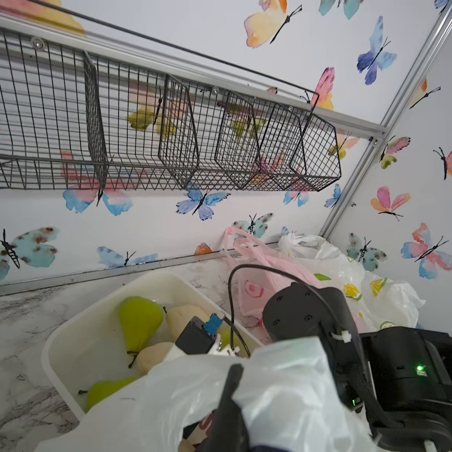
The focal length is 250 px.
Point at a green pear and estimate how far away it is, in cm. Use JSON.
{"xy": [140, 313], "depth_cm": 43.5}
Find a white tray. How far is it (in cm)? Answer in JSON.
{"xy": [85, 356], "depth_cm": 41.8}
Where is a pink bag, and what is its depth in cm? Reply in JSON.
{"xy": [253, 292], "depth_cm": 60.9}
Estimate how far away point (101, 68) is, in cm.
34.9
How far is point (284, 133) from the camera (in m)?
0.590
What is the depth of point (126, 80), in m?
0.377
